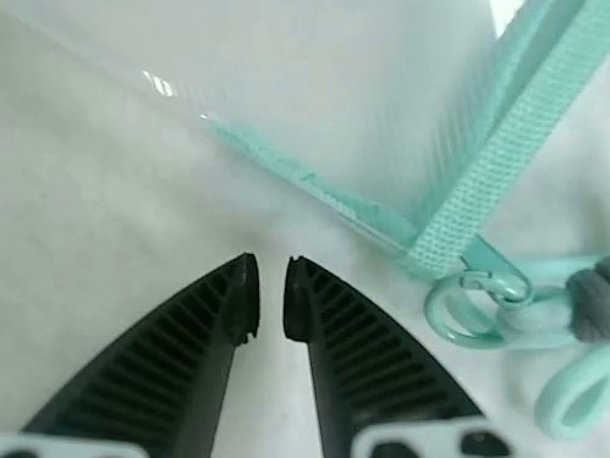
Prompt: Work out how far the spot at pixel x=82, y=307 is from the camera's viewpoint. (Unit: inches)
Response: approximately 5.9 in

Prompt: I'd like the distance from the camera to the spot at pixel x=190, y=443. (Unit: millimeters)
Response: approximately 89 mm

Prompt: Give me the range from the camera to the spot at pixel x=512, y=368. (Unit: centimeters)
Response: approximately 16.0 cm

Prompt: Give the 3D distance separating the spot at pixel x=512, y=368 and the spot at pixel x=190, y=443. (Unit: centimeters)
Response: approximately 10.5 cm

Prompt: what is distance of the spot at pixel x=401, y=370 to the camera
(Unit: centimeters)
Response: approximately 9.5 cm

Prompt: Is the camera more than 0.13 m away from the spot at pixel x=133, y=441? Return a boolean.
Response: false

